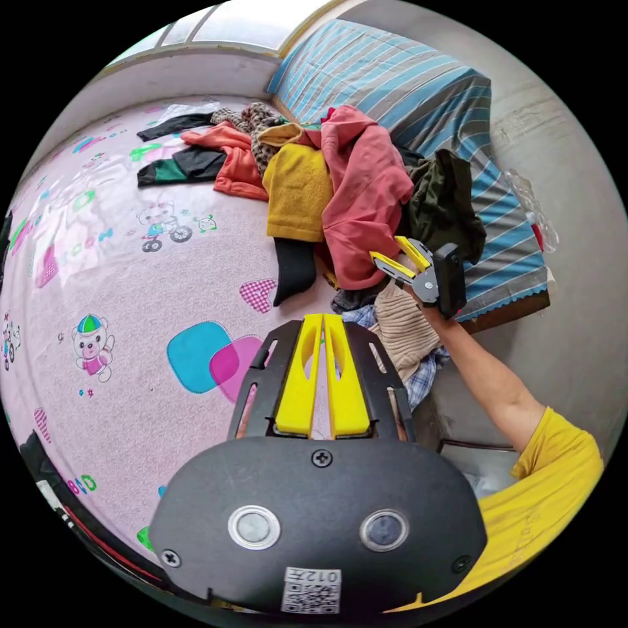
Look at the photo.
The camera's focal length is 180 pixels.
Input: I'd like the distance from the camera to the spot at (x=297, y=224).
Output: 37.9 centimetres
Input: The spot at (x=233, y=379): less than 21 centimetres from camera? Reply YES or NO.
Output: NO
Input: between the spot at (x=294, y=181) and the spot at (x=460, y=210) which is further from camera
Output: the spot at (x=460, y=210)
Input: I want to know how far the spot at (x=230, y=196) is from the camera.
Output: 41.6 centimetres
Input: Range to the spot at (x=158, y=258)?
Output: 29.2 centimetres
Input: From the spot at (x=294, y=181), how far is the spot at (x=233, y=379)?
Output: 43.9 centimetres
